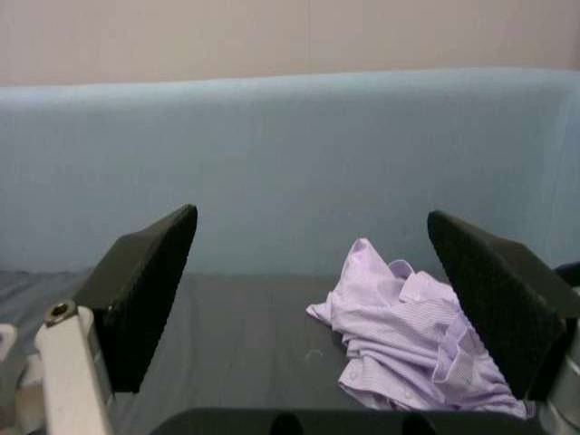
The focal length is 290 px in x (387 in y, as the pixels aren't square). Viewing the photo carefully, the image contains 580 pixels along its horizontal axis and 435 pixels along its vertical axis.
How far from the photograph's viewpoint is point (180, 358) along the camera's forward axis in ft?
1.63

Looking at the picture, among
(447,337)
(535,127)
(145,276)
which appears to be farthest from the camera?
(535,127)

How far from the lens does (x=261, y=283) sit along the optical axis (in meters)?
0.72

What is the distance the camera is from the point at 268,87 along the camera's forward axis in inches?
27.86

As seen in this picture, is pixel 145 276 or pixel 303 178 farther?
pixel 303 178

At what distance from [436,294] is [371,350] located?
0.385ft

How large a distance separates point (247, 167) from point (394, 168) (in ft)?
1.20

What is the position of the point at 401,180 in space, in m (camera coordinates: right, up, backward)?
(0.281, 0.069, -0.738)

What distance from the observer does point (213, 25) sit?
2.652 ft

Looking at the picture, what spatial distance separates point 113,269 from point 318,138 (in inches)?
26.32

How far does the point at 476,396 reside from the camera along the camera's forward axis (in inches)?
14.49

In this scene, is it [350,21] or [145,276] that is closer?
[145,276]

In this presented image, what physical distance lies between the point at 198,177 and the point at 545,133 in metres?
0.84

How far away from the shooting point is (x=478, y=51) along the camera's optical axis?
2.618 feet

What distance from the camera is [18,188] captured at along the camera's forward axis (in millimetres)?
790

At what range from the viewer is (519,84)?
2.221 feet

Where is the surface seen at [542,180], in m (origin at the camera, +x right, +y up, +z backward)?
(0.623, 0.068, -0.724)

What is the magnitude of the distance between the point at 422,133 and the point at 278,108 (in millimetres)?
348

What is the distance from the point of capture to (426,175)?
73.2 cm

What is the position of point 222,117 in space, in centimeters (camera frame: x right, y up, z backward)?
(-15.9, 18.3, -72.1)

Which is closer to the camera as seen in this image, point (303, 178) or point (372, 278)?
point (372, 278)

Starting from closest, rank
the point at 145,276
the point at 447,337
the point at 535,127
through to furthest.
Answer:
1. the point at 145,276
2. the point at 447,337
3. the point at 535,127

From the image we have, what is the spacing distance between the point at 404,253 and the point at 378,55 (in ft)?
1.35
